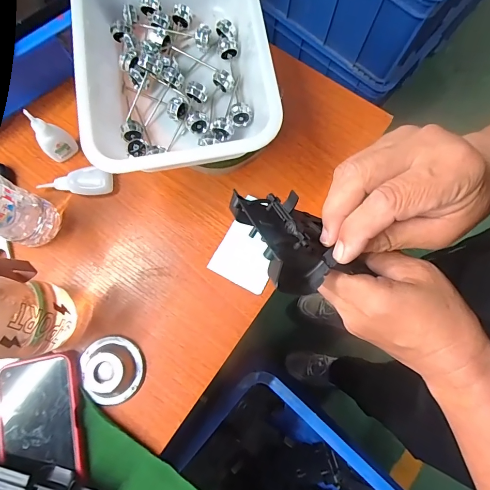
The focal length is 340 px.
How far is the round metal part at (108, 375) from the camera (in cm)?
37.1
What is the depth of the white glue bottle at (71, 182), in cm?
41.9
